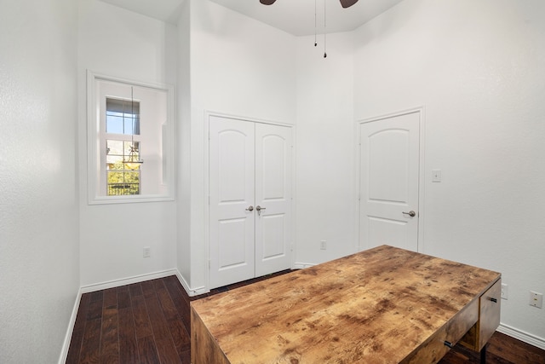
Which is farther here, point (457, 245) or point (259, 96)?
point (259, 96)

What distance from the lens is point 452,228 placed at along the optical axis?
7.77 feet

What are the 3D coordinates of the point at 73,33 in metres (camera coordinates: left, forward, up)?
(2.04, 2.47, 1.52)

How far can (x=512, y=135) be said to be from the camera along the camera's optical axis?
2018mm

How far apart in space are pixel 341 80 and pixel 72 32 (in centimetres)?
309

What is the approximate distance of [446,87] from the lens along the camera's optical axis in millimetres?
2406

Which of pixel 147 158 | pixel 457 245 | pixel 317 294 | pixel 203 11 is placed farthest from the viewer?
pixel 147 158

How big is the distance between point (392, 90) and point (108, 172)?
3.85 meters

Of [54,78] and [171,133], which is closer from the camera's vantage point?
[54,78]

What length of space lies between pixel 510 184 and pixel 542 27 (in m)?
1.23

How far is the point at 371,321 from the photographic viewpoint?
3.13 feet

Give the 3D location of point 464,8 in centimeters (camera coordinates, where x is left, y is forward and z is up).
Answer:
(-180, 226, 163)

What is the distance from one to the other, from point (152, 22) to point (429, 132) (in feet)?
11.7

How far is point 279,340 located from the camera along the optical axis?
0.84m

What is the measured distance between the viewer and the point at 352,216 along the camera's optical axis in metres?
3.26

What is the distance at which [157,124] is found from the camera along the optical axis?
13.2 ft

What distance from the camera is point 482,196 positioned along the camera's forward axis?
7.14ft

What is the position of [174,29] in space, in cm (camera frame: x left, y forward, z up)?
(131, 324, 205)

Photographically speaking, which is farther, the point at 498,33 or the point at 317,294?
the point at 498,33

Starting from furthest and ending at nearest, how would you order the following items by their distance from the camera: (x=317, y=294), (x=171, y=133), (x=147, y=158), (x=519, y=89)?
1. (x=147, y=158)
2. (x=171, y=133)
3. (x=519, y=89)
4. (x=317, y=294)

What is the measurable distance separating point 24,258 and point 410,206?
3.11m

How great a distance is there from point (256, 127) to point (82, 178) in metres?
2.10

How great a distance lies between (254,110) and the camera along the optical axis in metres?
3.16
